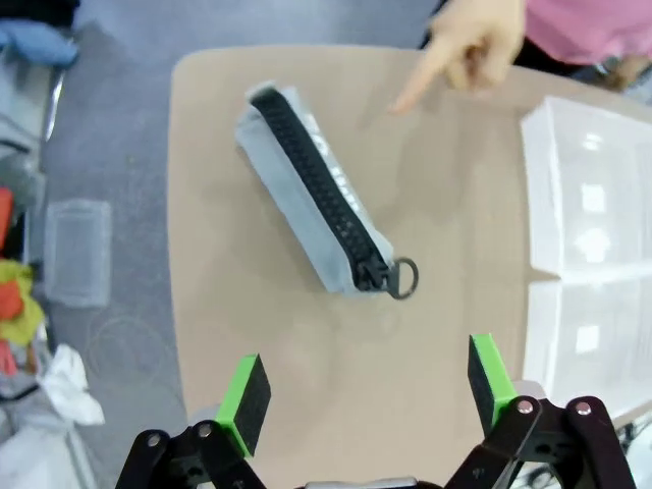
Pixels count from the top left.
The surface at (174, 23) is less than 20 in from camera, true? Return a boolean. false
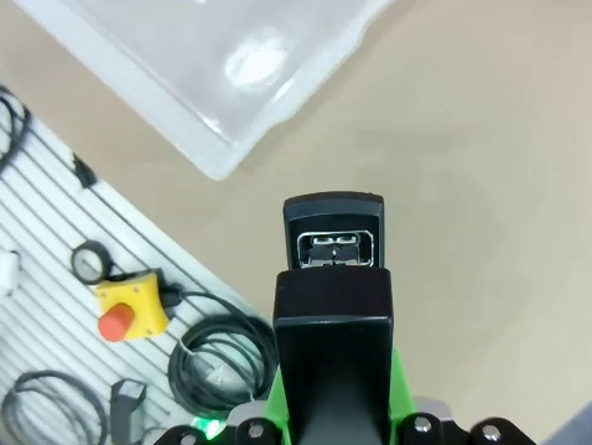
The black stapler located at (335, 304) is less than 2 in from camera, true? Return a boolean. false
